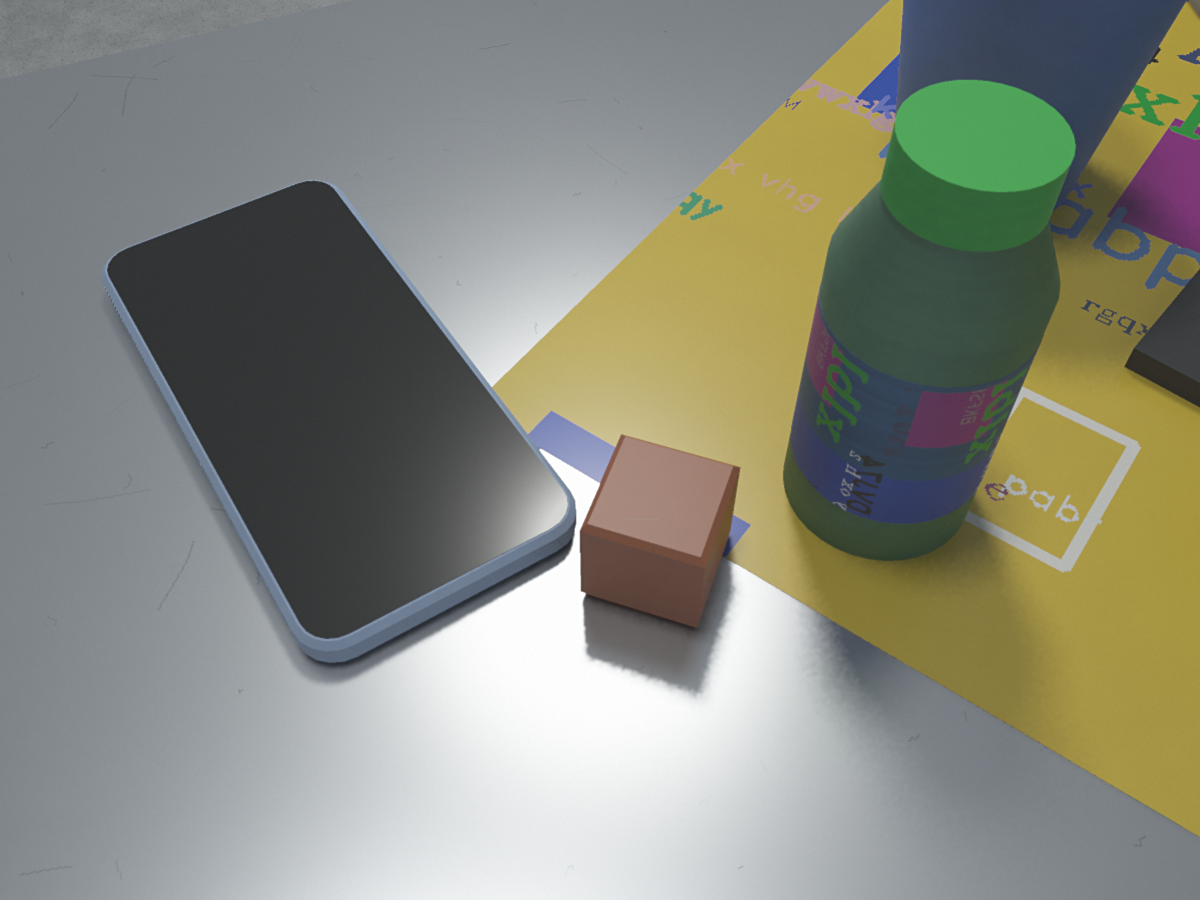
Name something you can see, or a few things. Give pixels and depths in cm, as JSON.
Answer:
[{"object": "phone", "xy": [336, 418], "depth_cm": 28.4}]

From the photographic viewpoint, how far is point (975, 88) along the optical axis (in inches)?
8.29

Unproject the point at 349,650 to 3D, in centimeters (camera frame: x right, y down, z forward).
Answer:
(-5.2, 4.2, 25.0)

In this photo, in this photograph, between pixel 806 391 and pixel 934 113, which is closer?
pixel 934 113

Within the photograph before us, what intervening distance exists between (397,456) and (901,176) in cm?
13.1

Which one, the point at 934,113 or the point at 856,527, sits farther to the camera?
the point at 856,527

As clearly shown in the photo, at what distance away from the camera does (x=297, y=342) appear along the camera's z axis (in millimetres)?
299

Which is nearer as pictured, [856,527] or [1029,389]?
[856,527]

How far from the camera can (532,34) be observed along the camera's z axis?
39.3cm

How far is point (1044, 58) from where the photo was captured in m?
0.285

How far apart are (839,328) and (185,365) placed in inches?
6.34

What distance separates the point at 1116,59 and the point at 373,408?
196 millimetres

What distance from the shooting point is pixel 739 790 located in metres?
0.237

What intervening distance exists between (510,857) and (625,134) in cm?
21.9

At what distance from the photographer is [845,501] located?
25.7cm

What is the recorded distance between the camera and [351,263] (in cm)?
31.6

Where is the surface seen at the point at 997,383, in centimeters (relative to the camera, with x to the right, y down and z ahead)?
(7.4, -1.2, 22.4)

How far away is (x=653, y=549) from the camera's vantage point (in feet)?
0.788
